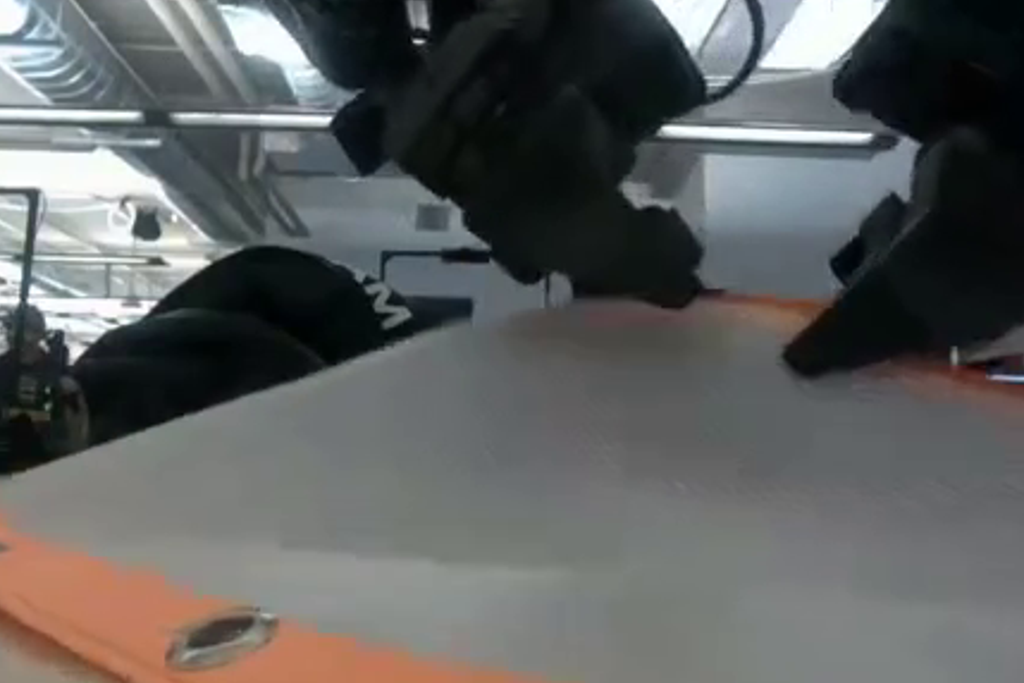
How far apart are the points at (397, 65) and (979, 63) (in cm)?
23.4
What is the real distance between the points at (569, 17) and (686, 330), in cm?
16.3
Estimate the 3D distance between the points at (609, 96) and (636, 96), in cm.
1.2
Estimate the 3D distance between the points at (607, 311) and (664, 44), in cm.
10.6
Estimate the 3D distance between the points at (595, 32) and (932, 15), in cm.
11.7
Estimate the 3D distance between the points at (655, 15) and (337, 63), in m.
0.163
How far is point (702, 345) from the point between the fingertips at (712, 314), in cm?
3.0
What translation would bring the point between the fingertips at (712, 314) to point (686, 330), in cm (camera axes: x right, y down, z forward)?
0.0, 0.4, 3.1
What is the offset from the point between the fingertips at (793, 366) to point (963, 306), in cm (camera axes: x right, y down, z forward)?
4.2, -1.7, -1.8
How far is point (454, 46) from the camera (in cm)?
24.2
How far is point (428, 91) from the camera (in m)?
0.243
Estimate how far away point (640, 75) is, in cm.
30.9
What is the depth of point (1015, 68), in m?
0.233
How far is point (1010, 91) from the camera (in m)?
0.230
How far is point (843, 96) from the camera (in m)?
0.282
